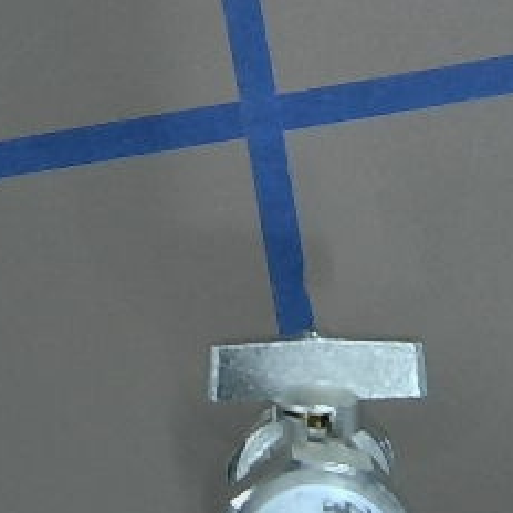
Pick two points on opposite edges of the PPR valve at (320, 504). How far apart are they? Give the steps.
Real span ≈ 3.3 cm
Endpoints: (231, 504), (399, 504)
Apparent span = 399 - 231 = 168 px
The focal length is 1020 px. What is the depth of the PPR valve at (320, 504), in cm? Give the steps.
Depth = focal length * real span / apparent span = 1020 * 3.3 / 168 = 20.0 cm
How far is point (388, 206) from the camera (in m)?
0.270
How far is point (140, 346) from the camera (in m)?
0.276
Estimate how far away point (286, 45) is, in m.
0.268
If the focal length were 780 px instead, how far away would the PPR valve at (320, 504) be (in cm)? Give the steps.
Depth = focal length * real span / apparent span = 780 * 3.3 / 168 = 15.3 cm
